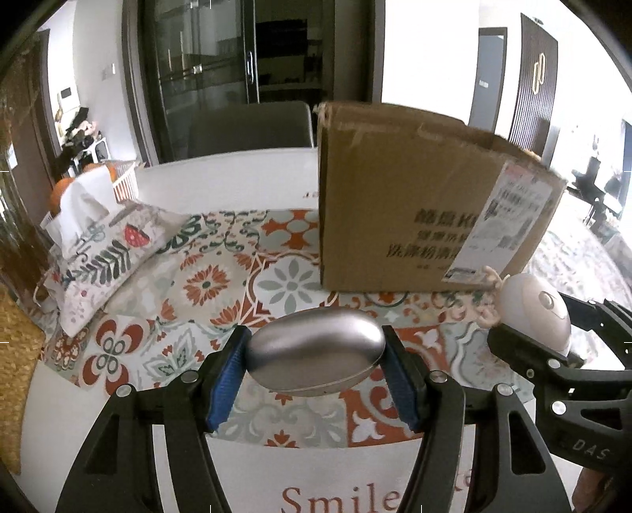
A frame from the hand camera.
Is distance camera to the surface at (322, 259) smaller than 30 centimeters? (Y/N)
Y
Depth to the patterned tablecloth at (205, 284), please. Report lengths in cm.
24.3 centimeters
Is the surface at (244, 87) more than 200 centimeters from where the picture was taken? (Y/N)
N
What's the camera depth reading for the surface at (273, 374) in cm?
8.8 centimeters
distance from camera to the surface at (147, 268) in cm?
26.1 centimeters
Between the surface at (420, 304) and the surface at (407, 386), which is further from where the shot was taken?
the surface at (420, 304)
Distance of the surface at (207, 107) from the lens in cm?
119.4 centimeters
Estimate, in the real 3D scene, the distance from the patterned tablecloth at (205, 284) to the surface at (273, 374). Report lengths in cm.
18.6 centimeters
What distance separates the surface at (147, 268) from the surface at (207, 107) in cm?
145.9 centimeters
